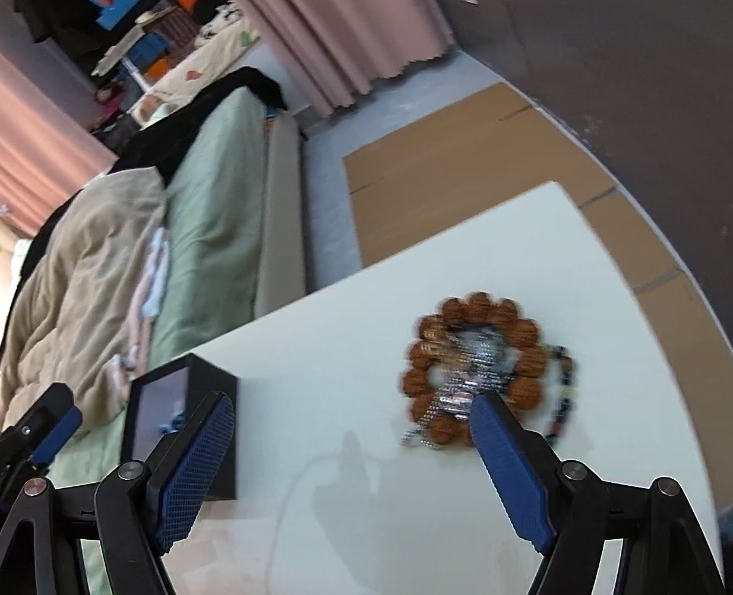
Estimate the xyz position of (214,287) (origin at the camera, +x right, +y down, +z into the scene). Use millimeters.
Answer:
(-245, -16, 555)

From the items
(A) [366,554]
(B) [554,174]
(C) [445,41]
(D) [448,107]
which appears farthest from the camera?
(C) [445,41]

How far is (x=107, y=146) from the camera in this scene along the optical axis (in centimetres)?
144.8

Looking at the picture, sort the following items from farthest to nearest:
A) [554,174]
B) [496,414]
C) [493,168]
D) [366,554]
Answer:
[493,168]
[554,174]
[366,554]
[496,414]

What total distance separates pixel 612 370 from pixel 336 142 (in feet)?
4.72

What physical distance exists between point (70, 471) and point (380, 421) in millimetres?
551

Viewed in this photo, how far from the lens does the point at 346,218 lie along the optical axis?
1110mm

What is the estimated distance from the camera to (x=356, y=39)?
1.25 m

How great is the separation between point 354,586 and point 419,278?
0.737ft

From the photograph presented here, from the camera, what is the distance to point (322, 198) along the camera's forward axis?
1.24 m

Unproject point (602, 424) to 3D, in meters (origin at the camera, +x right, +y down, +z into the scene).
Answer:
(0.129, 0.069, 0.161)

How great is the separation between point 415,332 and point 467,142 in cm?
95.3

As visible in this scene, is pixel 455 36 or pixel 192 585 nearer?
pixel 192 585

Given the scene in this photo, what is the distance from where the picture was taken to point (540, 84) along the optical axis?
2.747ft

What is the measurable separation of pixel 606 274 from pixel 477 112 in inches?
42.78

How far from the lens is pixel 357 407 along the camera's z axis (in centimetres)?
24.7

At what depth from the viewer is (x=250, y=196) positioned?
802mm

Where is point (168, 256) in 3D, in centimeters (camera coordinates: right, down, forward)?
(-34.0, -7.1, 56.3)

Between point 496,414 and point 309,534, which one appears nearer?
point 496,414

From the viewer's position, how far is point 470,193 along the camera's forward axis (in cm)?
91.1

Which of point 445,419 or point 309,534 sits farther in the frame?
point 309,534

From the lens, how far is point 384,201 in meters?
1.06

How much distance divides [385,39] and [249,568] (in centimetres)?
168.0
